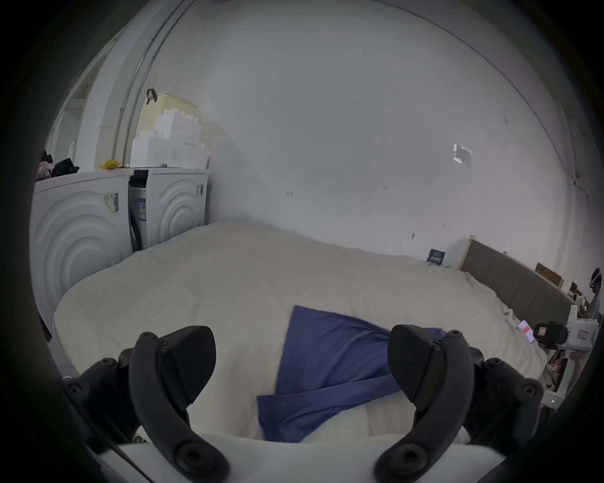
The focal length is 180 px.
<question>How far is the spot at pixel column 242, row 280 from me, looking through this camera?</question>
<answer>Somewhere near 56.6 centimetres.</answer>
<question>In this image, which is closer: the spot at pixel column 284, row 380 or the spot at pixel column 266, row 308?</question>
<answer>The nearer one is the spot at pixel column 284, row 380.</answer>
<question>Next, the distance between the spot at pixel column 182, row 320 and the spot at pixel column 284, row 380.</question>
<answer>The distance is about 27.3 centimetres.</answer>
<question>Of the two, the spot at pixel column 182, row 320 and the spot at pixel column 370, row 272, which is closest to the camera?</question>
<answer>The spot at pixel column 182, row 320, by the look of it.</answer>
<question>Estimate how far from the lens the spot at pixel column 264, row 97 is.</question>
<answer>Looks like 101.0 centimetres.</answer>
